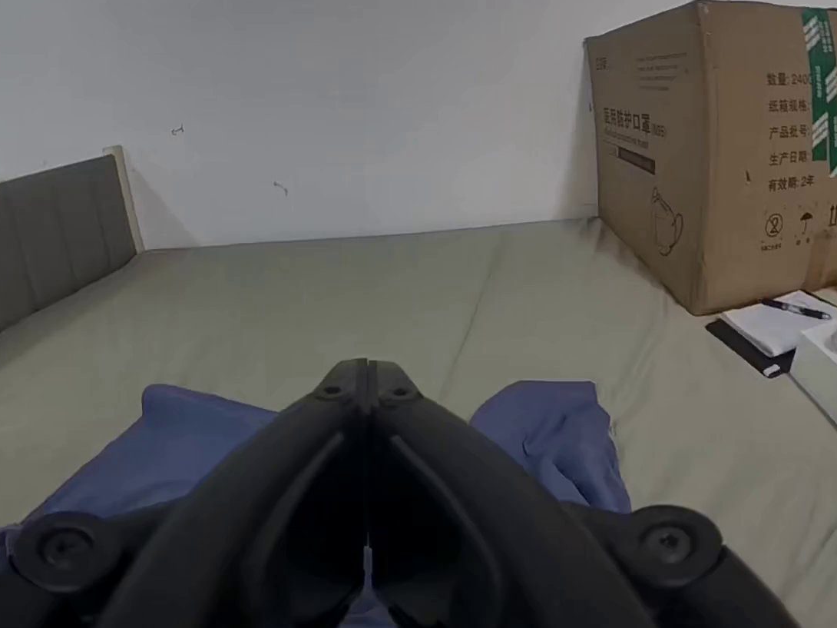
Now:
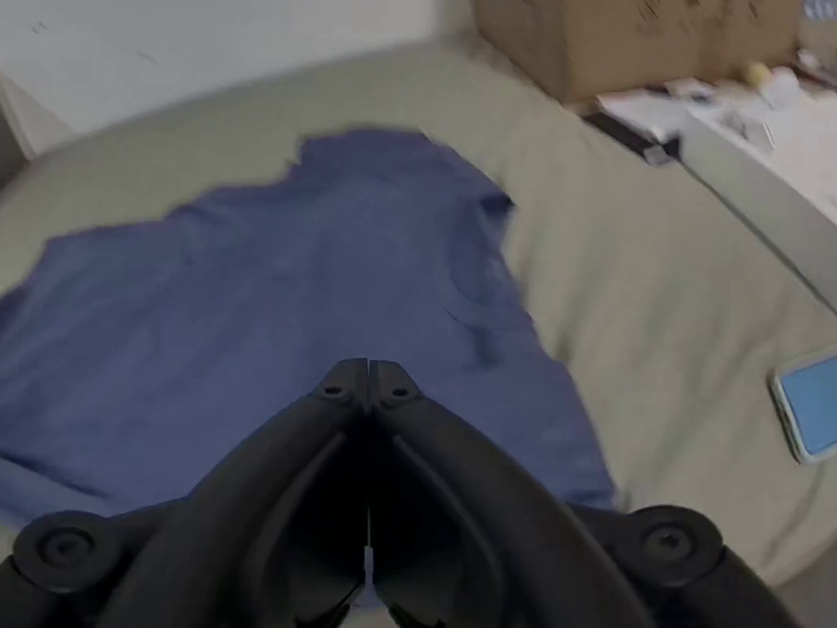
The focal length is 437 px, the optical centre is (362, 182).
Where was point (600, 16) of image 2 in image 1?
[734, 235]
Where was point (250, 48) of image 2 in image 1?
[383, 202]
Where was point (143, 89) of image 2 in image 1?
[269, 218]
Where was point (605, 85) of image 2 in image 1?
[730, 298]
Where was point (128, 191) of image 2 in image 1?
[267, 332]
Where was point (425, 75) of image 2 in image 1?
[559, 264]
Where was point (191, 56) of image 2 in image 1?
[323, 198]
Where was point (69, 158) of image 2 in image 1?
[185, 268]
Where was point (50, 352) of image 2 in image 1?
hidden
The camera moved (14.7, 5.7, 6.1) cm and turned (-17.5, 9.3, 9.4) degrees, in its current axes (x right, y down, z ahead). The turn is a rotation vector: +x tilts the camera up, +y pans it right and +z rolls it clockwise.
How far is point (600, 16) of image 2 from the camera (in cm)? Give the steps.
Match in image 1: (734, 235)
Lens distortion: too large to triangulate
Depth: about 53.0 cm
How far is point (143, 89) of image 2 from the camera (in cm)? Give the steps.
Match in image 1: (269, 218)
Lens distortion: too large to triangulate
Depth: about 120.1 cm
